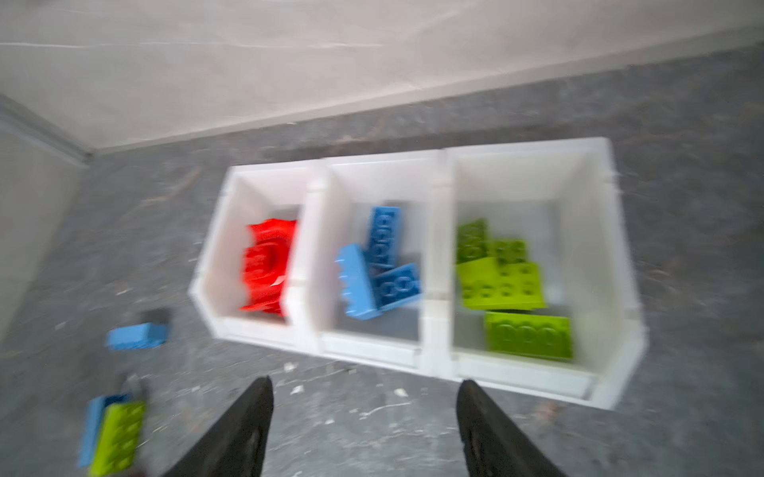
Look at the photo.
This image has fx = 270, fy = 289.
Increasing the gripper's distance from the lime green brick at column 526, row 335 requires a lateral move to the left.
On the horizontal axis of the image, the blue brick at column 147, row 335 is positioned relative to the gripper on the left.
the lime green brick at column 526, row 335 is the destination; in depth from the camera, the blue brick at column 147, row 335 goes closer
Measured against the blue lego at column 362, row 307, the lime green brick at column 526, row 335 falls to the right in the image.
